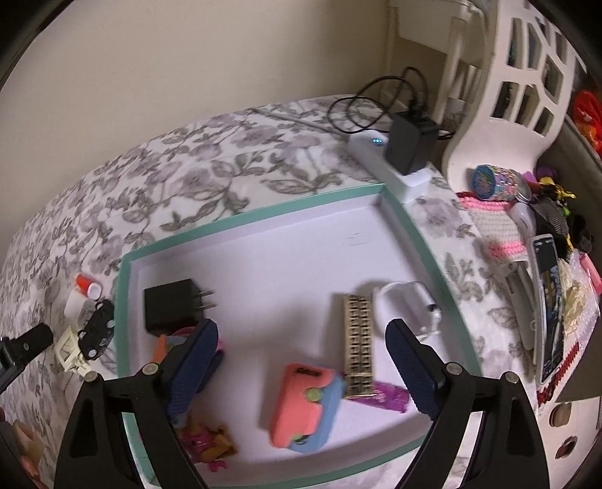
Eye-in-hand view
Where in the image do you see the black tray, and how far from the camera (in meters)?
I can't tell, because I don't see any black tray.
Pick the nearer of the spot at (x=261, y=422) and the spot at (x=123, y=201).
the spot at (x=261, y=422)
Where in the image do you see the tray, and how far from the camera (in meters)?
(x=241, y=216), 0.208m
